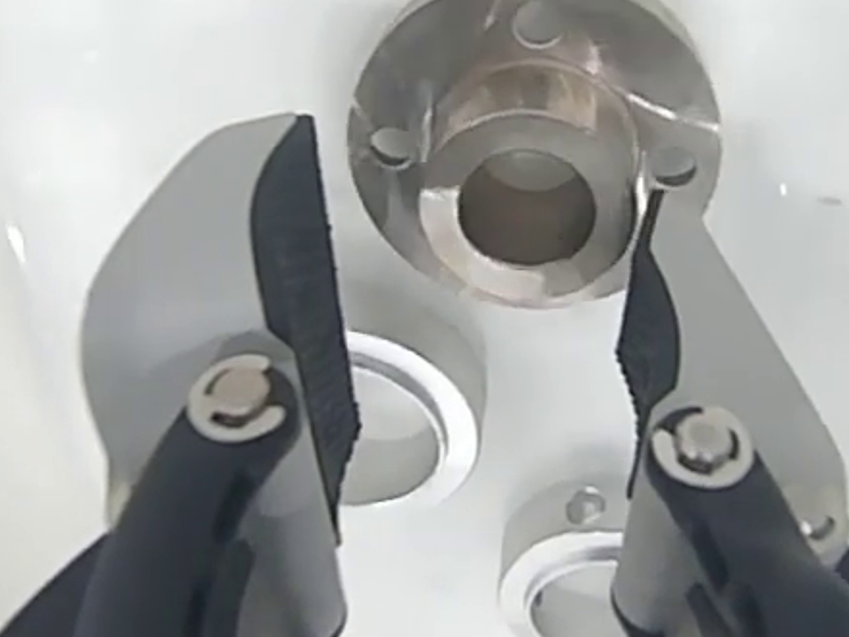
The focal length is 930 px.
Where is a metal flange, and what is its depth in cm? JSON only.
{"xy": [533, 101], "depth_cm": 12.2}
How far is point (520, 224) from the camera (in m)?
0.130
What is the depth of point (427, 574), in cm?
21.2
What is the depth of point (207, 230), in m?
0.106
